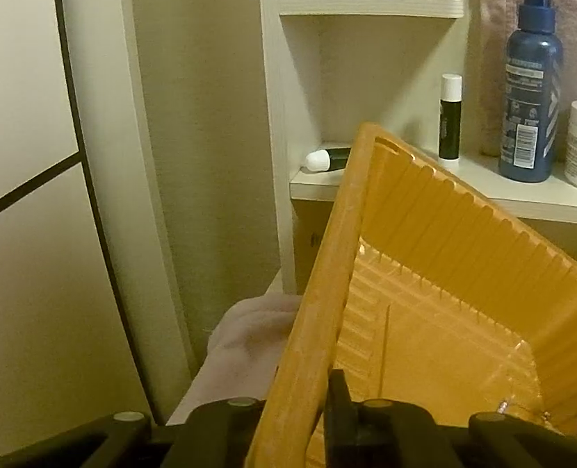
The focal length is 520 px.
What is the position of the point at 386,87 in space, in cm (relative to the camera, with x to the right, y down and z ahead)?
(8.3, -12.7, 43.0)

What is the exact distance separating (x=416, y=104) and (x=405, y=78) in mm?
25

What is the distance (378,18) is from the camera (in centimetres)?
40.9

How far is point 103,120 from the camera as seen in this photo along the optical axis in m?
0.486

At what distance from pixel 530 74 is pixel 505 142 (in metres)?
0.057

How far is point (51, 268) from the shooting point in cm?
46.6

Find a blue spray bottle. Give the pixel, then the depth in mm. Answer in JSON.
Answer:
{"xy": [532, 91], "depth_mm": 334}

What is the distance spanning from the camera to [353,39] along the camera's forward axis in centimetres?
42.2

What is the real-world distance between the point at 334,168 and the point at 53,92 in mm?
279

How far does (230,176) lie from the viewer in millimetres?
533

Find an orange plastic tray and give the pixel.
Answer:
(439, 299)

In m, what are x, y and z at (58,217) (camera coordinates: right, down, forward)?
(-0.224, -0.018, 0.469)

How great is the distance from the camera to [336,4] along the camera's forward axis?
1.052ft

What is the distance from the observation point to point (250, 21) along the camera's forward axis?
0.460m

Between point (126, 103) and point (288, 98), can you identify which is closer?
point (288, 98)

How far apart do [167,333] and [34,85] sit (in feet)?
1.033

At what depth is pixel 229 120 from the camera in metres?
0.508

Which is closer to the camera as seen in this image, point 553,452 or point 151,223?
point 553,452

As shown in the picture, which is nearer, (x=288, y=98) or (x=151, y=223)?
(x=288, y=98)
